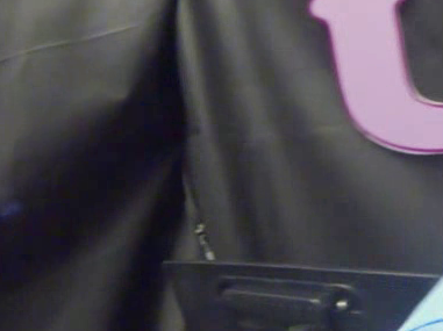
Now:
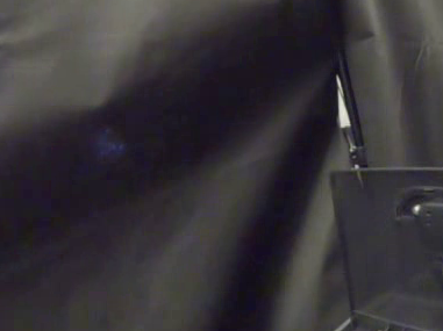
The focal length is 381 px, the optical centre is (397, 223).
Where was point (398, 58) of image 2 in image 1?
[226, 149]
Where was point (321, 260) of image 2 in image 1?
[184, 327]
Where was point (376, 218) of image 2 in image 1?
[205, 299]
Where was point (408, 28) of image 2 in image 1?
[234, 120]
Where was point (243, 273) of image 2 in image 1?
out of view
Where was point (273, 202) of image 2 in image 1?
[137, 282]
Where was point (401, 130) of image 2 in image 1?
[234, 212]
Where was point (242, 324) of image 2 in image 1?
out of view
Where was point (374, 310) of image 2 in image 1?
out of view
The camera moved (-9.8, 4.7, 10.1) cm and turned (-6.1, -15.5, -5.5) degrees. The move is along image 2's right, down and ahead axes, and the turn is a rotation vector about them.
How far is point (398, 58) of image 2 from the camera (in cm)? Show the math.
Same point in image 1: (226, 149)
Lens distortion: too large to triangulate
Depth ≈ 47.3 cm
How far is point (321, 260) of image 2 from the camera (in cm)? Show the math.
Same point in image 1: (184, 327)
Lens distortion: too large to triangulate
Depth ≈ 52.6 cm
